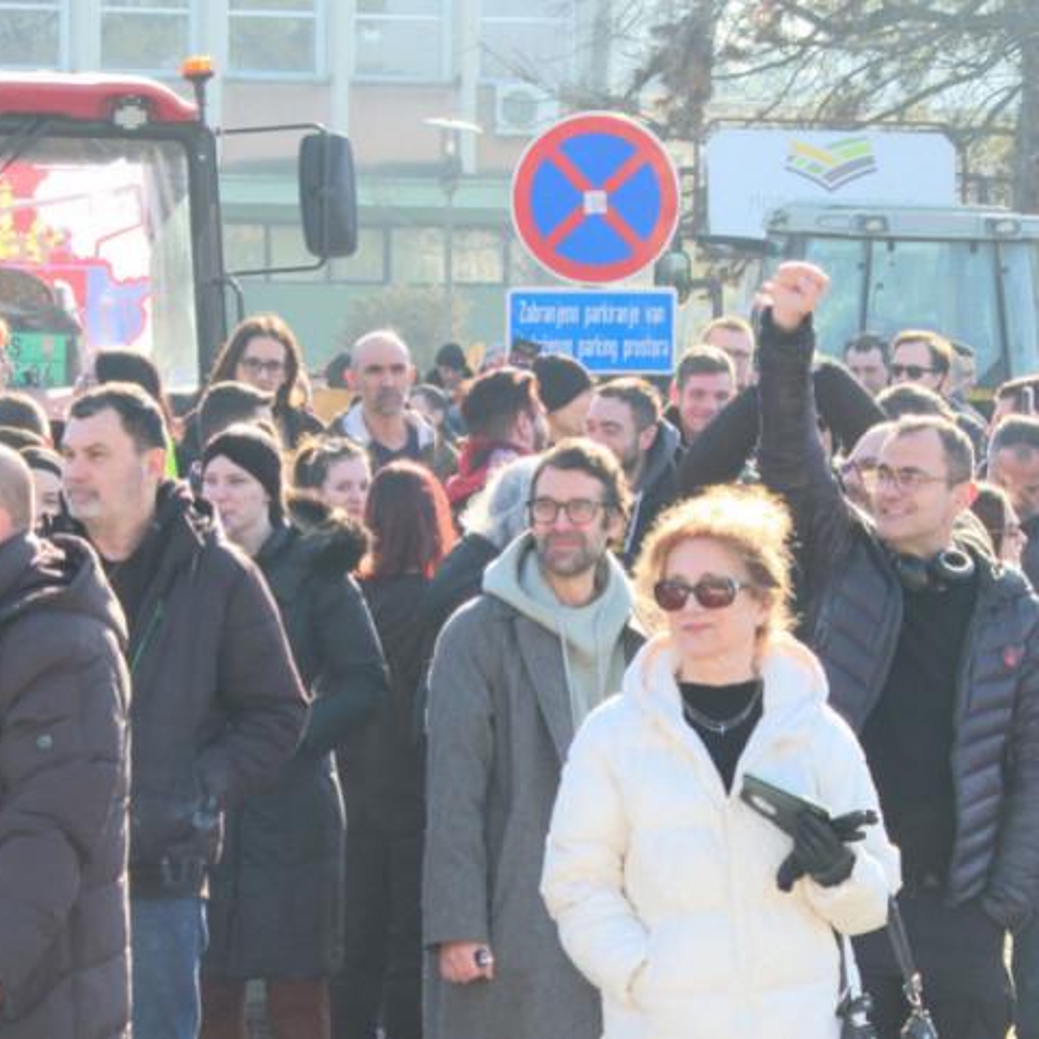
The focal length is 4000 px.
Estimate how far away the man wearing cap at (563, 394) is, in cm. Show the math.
Edge pixels: (558, 354), (576, 437)
Physical size: about 31.9 cm
Apparent size = sqrt((576 - 558)^2 + (437 - 354)^2) = 85 px
Distance from the camera = focal length * physical size / apparent size = 4000 * 31.9 / 85 = 1501.2 cm
